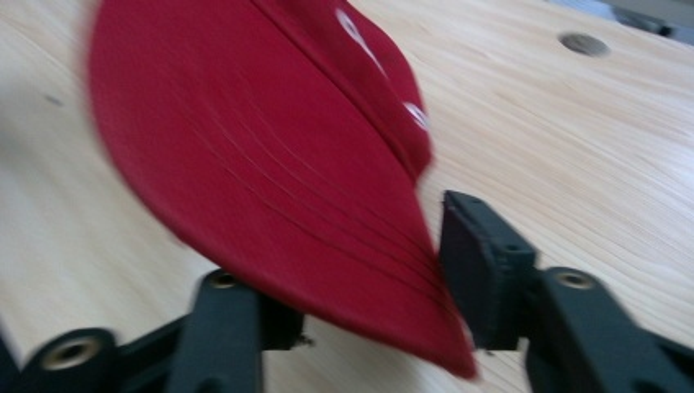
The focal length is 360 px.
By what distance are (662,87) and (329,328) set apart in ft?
1.245

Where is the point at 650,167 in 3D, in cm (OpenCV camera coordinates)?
(22.4, -2.1, 26.0)

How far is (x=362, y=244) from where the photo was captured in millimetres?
89

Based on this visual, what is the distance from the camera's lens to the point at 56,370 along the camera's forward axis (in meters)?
0.051

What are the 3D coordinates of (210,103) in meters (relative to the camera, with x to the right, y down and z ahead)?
(-0.034, -0.023, 0.089)

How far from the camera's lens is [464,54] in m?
0.355

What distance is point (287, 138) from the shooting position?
0.313ft

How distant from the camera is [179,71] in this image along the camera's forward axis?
0.089m

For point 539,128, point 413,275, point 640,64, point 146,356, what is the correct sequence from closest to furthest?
point 146,356, point 413,275, point 539,128, point 640,64

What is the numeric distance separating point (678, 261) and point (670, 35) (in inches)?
77.43

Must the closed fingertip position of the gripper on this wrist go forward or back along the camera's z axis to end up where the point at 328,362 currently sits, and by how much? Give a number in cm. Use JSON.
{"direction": "forward", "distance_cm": 5.3}

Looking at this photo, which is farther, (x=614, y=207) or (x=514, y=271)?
(x=614, y=207)

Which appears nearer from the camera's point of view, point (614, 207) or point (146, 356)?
point (146, 356)

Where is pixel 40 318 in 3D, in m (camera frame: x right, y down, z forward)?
(-0.150, 0.060, 0.173)

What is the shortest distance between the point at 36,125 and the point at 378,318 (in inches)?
12.26

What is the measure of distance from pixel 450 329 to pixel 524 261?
30 mm

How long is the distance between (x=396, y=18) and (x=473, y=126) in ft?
0.629

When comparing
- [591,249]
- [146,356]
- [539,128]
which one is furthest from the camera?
[539,128]

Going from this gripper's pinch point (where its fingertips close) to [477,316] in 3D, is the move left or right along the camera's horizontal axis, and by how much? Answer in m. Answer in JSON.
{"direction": "right", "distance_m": 0.020}

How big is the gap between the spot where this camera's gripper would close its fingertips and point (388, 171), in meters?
0.016

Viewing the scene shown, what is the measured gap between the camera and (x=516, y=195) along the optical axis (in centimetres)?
23.8

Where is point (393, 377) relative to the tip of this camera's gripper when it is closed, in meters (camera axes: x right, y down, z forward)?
(0.013, 0.077, 0.050)

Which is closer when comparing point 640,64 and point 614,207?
point 614,207

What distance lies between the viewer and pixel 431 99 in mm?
304

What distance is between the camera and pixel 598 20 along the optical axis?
1.380 feet

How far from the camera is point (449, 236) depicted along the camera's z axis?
0.305ft

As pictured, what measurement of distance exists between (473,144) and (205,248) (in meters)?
0.240
